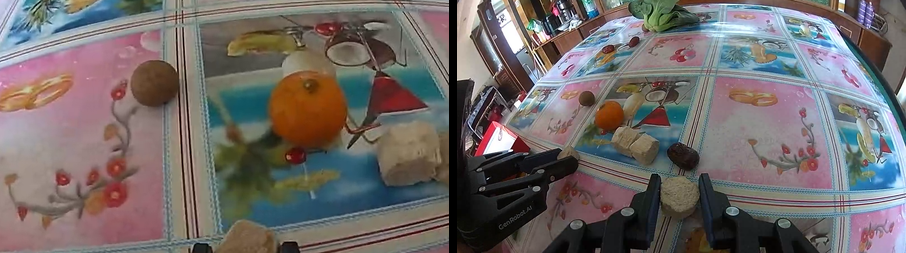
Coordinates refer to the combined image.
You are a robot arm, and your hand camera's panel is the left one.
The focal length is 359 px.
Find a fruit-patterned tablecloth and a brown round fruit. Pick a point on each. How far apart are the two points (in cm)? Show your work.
Fruit-patterned tablecloth: pixel (60, 154), depth ≈ 15.5 cm
Brown round fruit: pixel (153, 82), depth ≈ 15.5 cm
Offset in the image plane ≈ 5.6 cm
Depth offset = 15.5 - 15.5 = 0.0 cm
Straight-line distance = √(offset in the image plane² + depth offset²) = √(5.6² + 0.0²) = 5.6 cm
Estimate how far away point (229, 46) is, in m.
0.187
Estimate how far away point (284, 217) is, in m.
0.137
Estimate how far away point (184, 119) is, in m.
0.163
